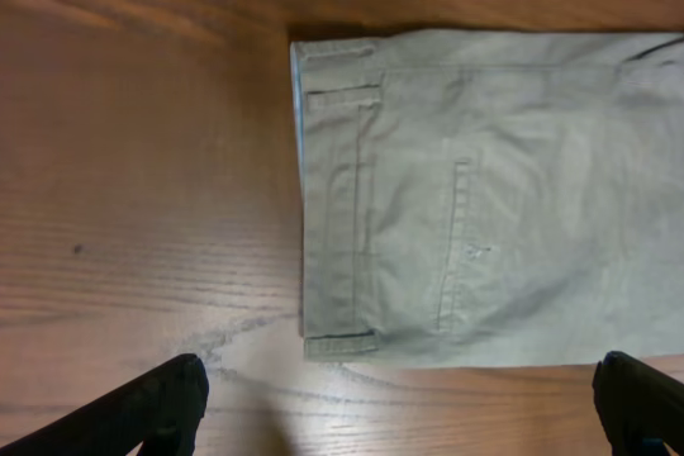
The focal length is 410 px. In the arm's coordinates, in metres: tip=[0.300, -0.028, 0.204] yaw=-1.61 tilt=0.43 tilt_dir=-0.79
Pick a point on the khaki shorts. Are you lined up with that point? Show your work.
Khaki shorts: at (552, 176)
Spot straight below the gripper: (311, 235)
Error right in the picture ≈ 0.186 m
Error up in the picture ≈ 0.041 m
Picture right, in the arm's axes = (cos(yaw), sin(yaw)) = (cos(-1.61), sin(-1.61)) = (-0.039, -0.999)
Picture up, in the arm's axes = (-sin(yaw), cos(yaw)) = (0.999, -0.039)
Move = error right × picture right + error up × picture up = 0.186 × (-0.039, -0.999) + 0.041 × (0.999, -0.039) = (0.034, -0.187) m
New position = tip + move = (0.300, -0.028) + (0.034, -0.187) = (0.334, -0.215) m
Length of the move = √(0.034² + (-0.187)²) = 0.190 m
Lined up (within 0.02 m)? 0.190 ≥ 0.02, so no
